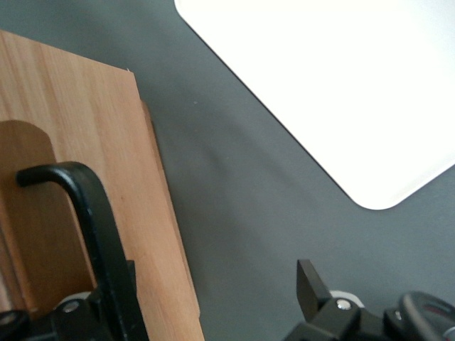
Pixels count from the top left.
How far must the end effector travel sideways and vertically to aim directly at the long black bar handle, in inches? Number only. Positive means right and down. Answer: (-2.1, -2.2)
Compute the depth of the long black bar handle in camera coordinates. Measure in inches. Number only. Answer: 4.3
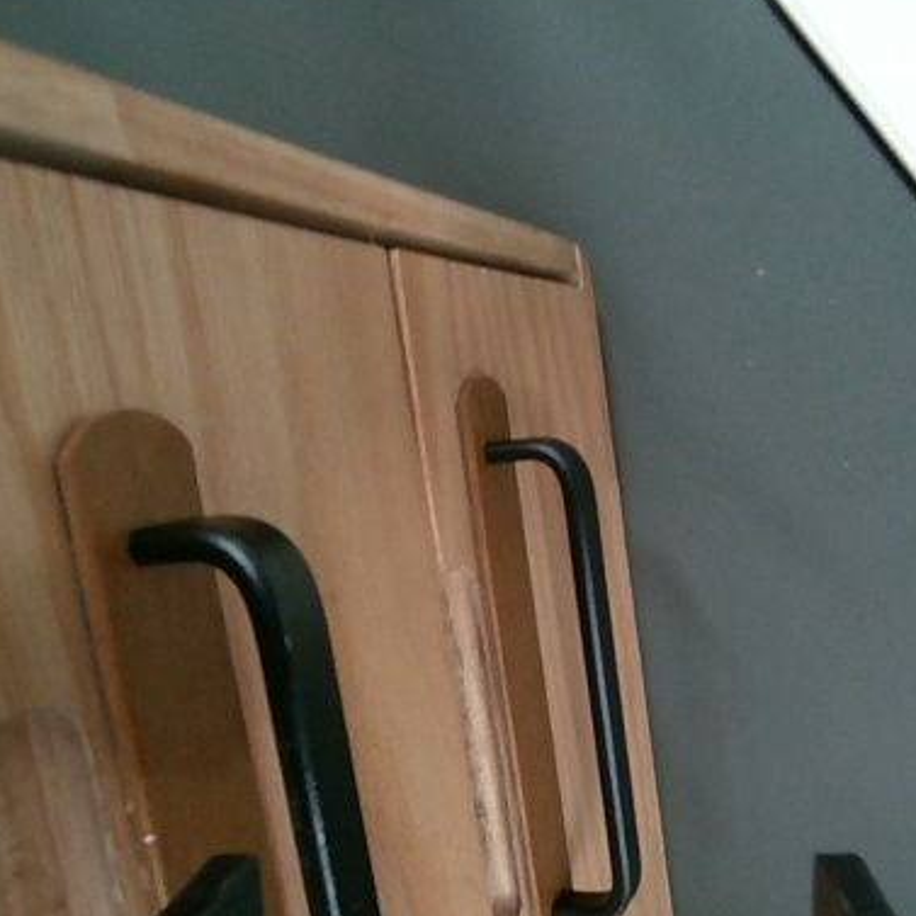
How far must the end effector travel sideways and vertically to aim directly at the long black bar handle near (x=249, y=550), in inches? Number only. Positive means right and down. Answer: (-1.9, -2.0)
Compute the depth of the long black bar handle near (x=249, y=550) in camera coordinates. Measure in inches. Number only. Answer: 6.4
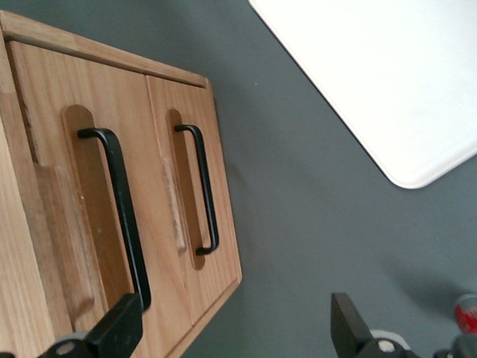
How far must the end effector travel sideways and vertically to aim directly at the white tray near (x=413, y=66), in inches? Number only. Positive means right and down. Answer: (8.5, -7.0)
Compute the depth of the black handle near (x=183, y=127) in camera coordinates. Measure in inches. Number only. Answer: 15.7
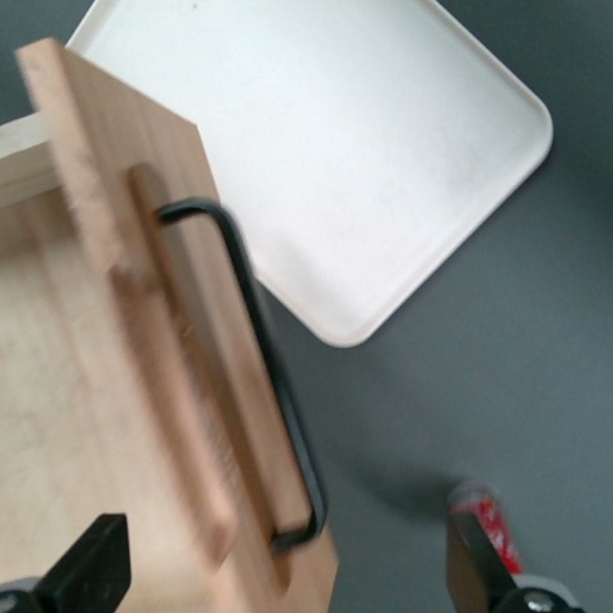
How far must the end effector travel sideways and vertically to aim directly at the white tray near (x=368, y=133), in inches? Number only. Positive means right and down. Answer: (2.1, -7.4)
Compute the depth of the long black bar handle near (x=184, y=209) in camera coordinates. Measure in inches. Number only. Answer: 9.1
